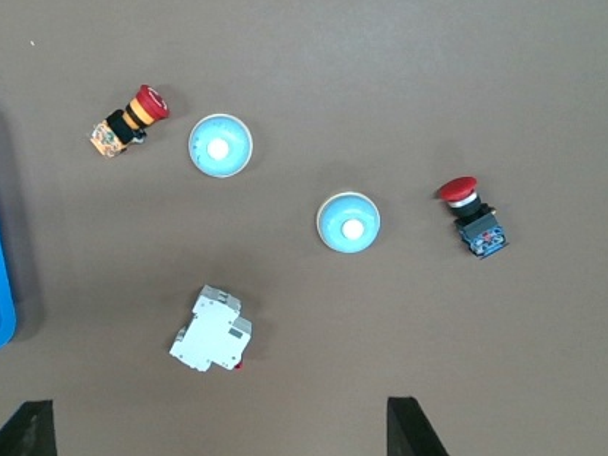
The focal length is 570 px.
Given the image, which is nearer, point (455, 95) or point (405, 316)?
point (455, 95)

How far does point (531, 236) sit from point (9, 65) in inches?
22.22

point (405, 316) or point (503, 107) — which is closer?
point (503, 107)

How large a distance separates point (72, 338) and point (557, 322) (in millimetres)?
527

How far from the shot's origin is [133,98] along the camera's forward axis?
557 mm

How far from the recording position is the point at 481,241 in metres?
0.58

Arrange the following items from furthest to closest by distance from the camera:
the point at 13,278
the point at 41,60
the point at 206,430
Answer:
the point at 206,430 > the point at 13,278 > the point at 41,60

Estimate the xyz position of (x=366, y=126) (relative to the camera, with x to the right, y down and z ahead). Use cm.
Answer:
(6.2, -10.3, 57.5)

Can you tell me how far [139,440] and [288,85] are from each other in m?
0.43

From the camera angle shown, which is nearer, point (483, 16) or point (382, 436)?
point (483, 16)

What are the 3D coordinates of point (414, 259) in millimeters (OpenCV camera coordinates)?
(115, 33, 609)

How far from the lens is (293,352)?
62.7cm

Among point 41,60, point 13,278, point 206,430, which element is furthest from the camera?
point 206,430

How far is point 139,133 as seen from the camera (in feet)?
1.78

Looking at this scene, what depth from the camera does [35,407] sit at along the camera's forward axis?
0.14 metres

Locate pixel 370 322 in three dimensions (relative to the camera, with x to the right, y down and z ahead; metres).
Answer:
(0.070, 0.101, 0.623)

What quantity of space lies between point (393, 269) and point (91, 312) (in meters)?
0.33

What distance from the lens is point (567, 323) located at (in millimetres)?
633

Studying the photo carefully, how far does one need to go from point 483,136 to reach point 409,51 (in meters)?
0.11

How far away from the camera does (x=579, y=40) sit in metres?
0.56

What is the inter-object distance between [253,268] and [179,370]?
0.476ft

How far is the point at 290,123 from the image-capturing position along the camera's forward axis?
0.57 meters

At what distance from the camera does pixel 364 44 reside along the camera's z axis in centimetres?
55.6
